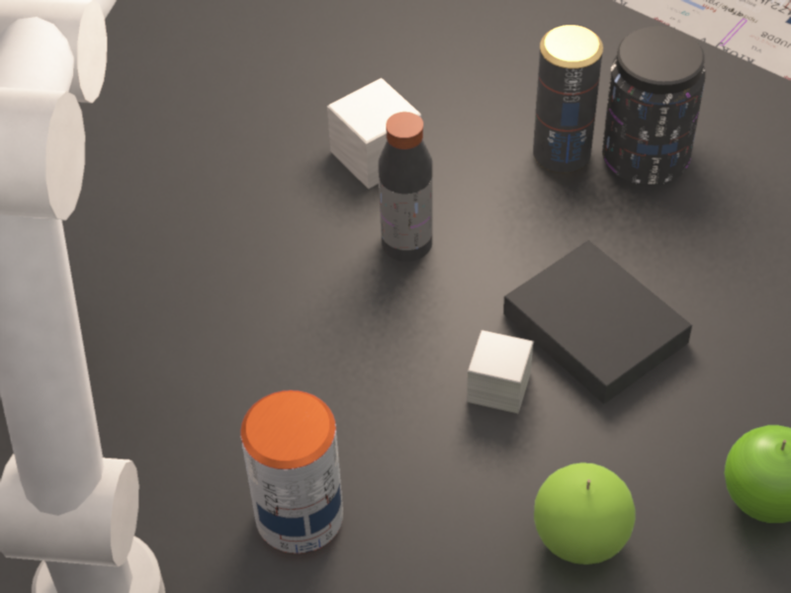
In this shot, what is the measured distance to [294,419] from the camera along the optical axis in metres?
1.06

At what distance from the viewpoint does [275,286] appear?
1.30 meters

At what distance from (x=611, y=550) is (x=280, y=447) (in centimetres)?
24.9

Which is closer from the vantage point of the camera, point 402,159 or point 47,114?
point 47,114

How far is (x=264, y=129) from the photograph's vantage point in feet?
4.65

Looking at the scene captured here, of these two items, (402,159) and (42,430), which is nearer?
(42,430)

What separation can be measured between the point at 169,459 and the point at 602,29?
62.7 centimetres

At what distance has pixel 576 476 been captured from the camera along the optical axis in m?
1.09

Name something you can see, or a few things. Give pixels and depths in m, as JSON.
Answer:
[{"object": "cube", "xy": [364, 127], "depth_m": 1.332}, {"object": "box", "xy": [596, 320], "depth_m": 1.234}]

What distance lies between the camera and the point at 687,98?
128.3cm

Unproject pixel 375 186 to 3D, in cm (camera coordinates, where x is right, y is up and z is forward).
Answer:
(-1.8, 9.9, 136.9)

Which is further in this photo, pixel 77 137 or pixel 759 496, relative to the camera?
pixel 759 496

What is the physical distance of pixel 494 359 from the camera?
1189 mm

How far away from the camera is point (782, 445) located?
1.10 m

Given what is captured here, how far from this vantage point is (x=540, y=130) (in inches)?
52.98

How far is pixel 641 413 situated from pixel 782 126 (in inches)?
14.21

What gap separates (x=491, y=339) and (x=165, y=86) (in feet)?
1.50

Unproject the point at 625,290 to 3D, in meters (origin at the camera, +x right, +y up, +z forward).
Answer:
(0.189, 0.005, 1.254)
